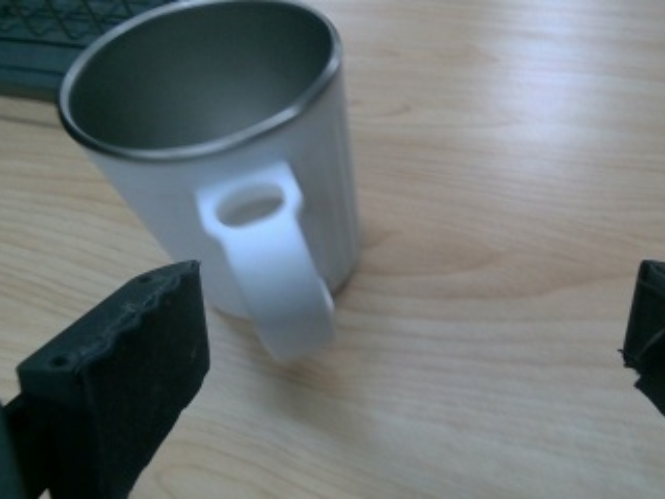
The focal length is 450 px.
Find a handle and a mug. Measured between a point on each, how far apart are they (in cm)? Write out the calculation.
Handle: pixel (248, 204), depth: about 12.7 cm
Mug: pixel (202, 100), depth: about 17.6 cm
Gap across the image: about 5.6 cm
Depth gap = 17.6 - 12.7 = 4.9 cm
Total distance = sqrt(gap across the image^2 + depth gap^2) = sqrt(5.6^2 + 4.9^2) = 7.4 cm
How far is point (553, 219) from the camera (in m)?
0.219
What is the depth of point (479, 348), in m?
0.185
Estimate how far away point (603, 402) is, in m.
0.169
